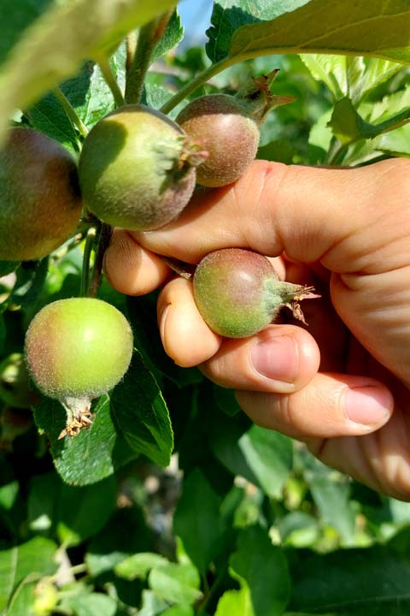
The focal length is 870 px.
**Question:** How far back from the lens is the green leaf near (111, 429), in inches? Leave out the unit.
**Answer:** 10.0

